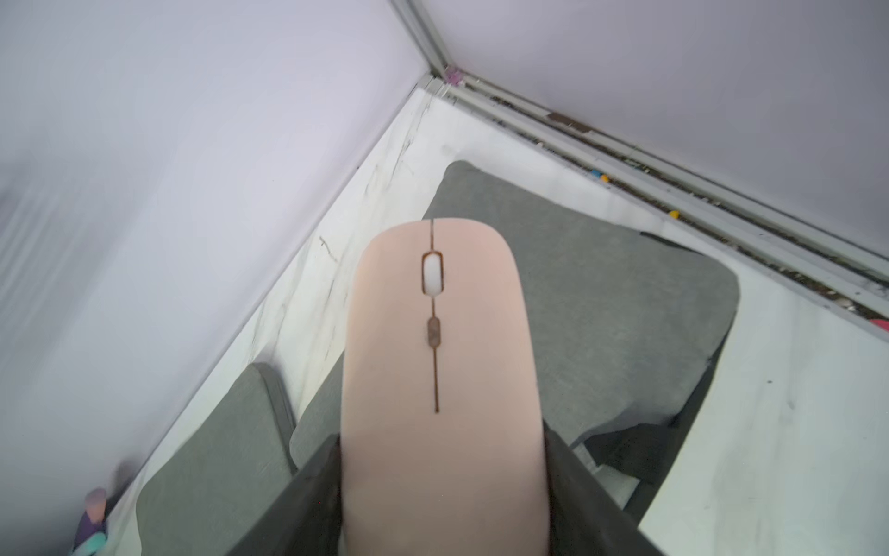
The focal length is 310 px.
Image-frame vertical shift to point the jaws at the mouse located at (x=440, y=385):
Up
